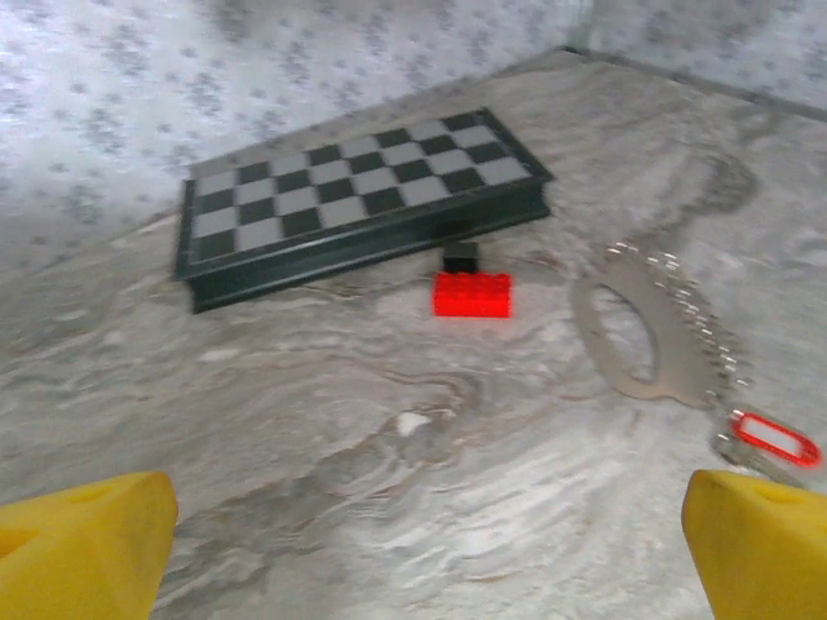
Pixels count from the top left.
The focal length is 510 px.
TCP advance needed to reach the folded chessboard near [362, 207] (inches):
16
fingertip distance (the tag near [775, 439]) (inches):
12
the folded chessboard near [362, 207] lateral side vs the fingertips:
left
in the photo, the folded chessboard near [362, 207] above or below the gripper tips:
above
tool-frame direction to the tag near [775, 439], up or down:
down
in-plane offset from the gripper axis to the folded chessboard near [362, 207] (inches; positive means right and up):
(-2, -2)
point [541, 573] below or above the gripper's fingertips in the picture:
below
